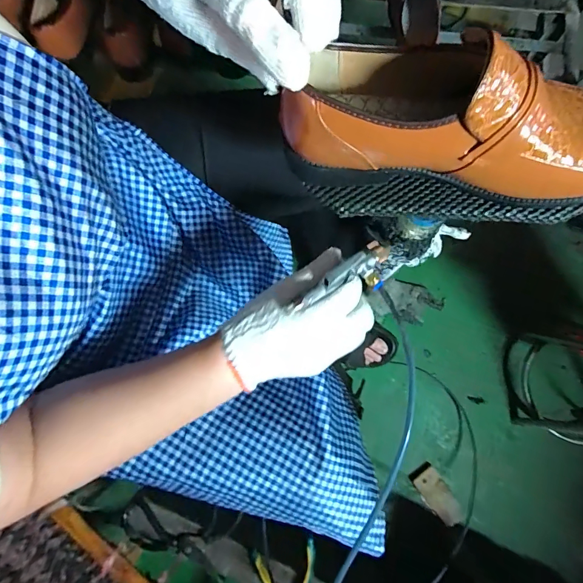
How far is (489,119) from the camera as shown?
20.4cm

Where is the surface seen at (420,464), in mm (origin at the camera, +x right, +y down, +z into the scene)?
(301, 399, 886)

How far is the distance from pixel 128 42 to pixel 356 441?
0.749 metres

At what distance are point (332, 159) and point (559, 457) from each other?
1136 mm

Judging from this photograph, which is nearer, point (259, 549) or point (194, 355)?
point (194, 355)

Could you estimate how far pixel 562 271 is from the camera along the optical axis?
94.5 cm

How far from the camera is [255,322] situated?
0.334m

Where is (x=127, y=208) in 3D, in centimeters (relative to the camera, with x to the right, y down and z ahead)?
(-18.0, -9.3, 43.9)

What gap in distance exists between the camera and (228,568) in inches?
28.10

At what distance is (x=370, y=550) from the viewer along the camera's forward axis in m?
0.472

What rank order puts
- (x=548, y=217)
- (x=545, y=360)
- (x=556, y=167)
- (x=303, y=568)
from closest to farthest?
(x=556, y=167), (x=548, y=217), (x=303, y=568), (x=545, y=360)

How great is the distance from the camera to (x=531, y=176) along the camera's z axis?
0.794ft

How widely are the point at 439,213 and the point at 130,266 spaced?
323 mm

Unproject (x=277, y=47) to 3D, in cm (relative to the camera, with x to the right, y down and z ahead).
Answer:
(-0.7, -12.7, 19.3)

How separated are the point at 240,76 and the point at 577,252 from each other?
0.941m

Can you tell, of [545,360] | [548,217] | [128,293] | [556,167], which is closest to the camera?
[556,167]

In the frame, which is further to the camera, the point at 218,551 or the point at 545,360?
the point at 545,360

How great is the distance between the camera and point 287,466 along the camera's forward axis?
43.2 centimetres

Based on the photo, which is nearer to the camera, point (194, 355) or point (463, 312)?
point (194, 355)

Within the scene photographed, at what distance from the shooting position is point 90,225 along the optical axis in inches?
11.43

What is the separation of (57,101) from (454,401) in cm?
91.0

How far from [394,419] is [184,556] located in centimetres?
49.3

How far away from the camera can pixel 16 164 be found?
0.232 m
